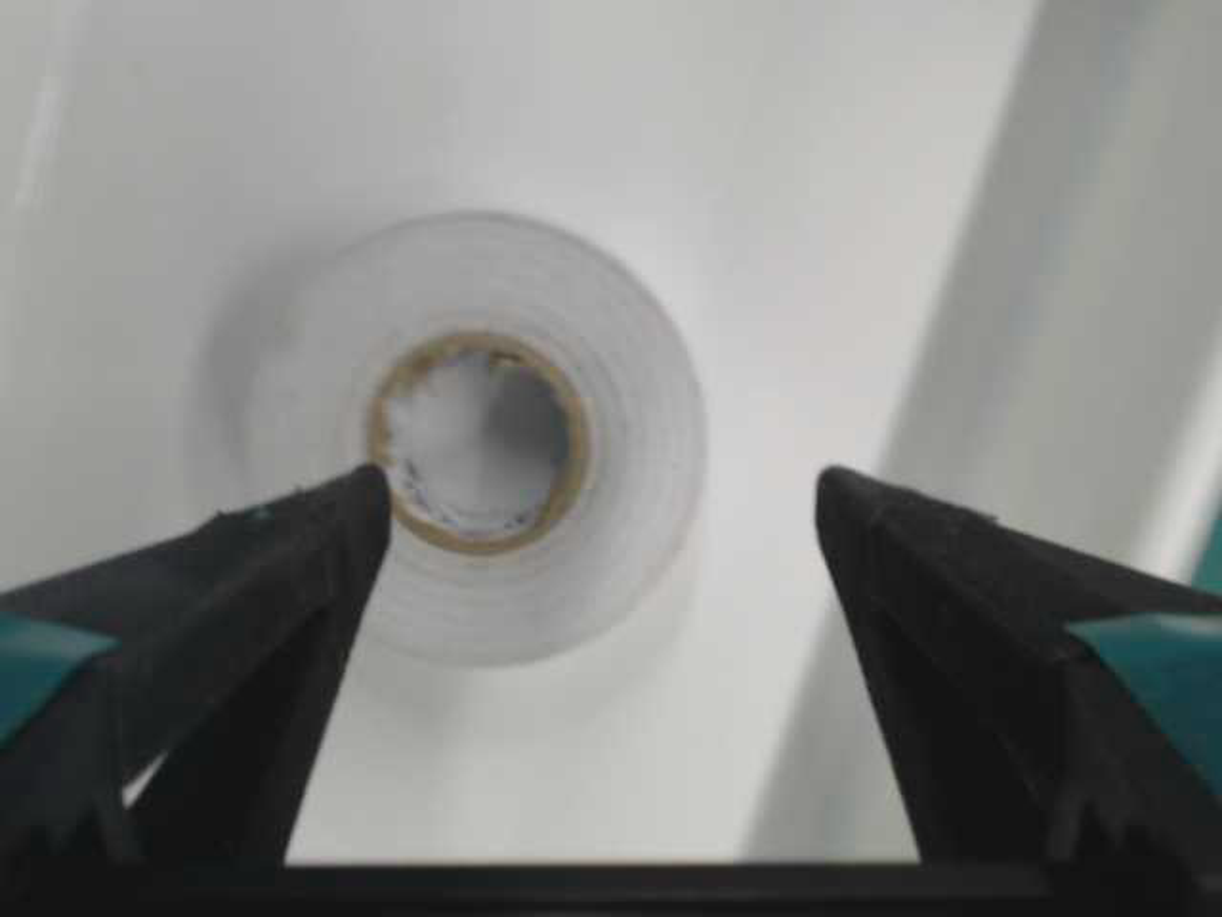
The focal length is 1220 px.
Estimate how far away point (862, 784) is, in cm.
22.4
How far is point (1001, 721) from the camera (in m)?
0.11
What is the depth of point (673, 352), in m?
0.20
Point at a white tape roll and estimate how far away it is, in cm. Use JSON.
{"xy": [554, 514], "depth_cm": 19.9}
